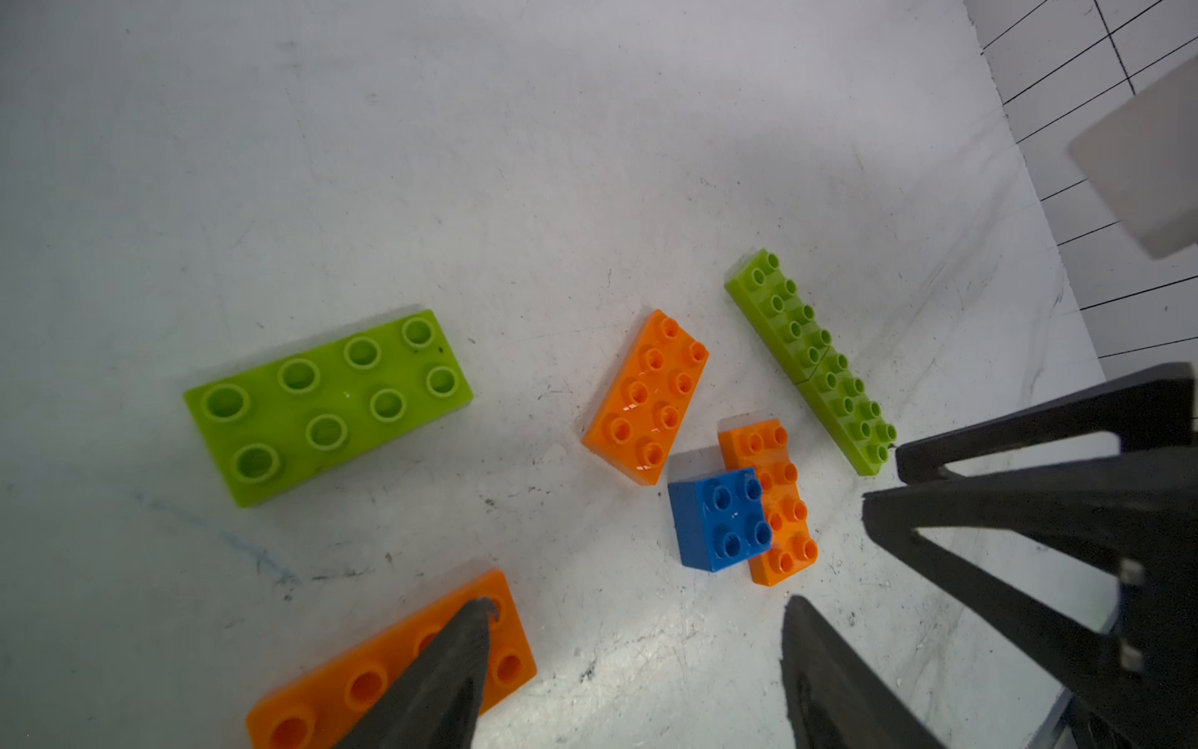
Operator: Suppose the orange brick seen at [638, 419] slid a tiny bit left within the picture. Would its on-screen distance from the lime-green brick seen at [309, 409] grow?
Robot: No.
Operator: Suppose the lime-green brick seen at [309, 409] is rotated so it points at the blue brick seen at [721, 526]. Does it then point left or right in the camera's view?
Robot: Right.
